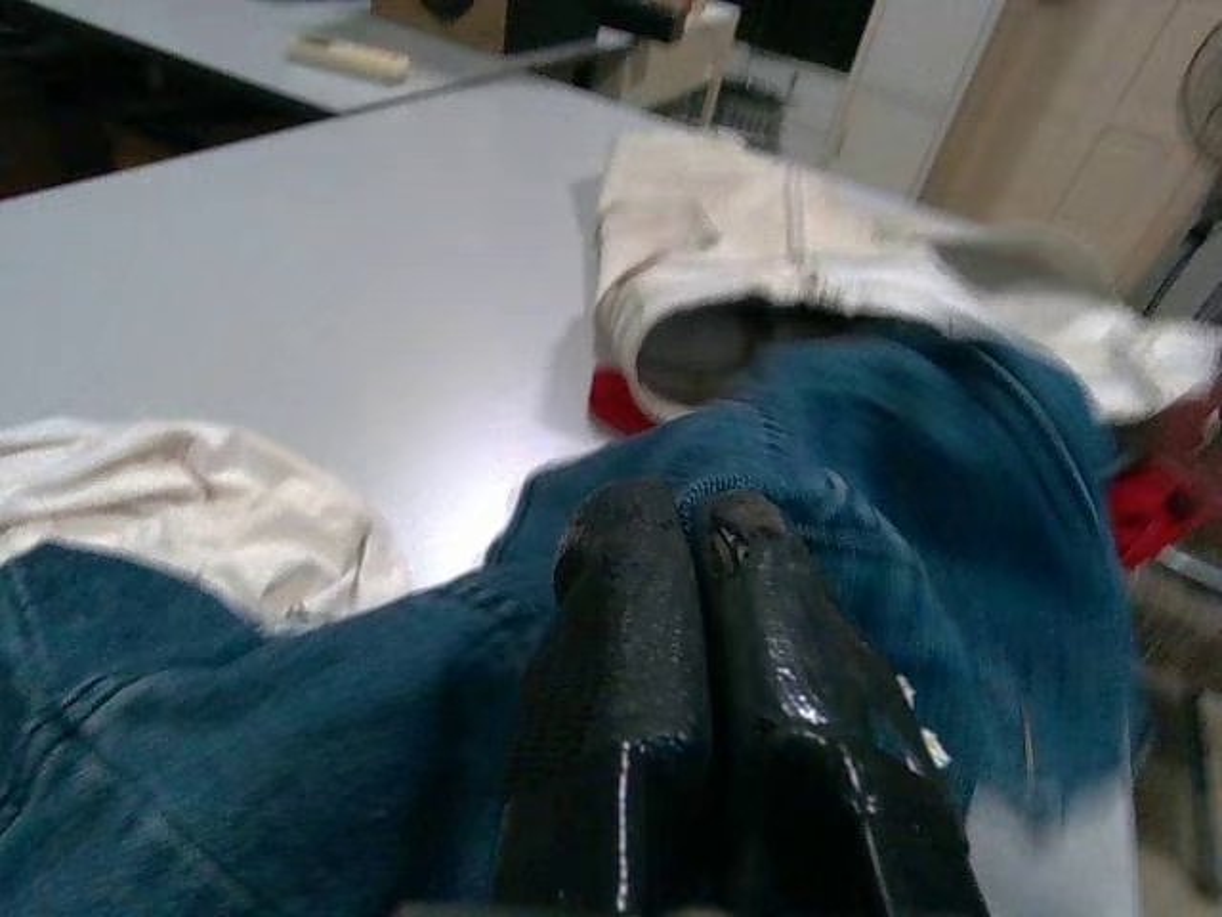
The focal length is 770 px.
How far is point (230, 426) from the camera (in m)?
0.34
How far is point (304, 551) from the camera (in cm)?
30.7
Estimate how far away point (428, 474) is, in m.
0.38
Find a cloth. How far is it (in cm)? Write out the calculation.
Position in the image: (715, 228)
Endpoints: (600, 276), (1104, 278)
Apparent size = √((1104 − 600)² + (278 − 276)²) = 504 px
True size ≈ 31.9 cm
Distance from the camera = focal length × true size / apparent size = 770 × 31.9 / 504 = 48.7 cm
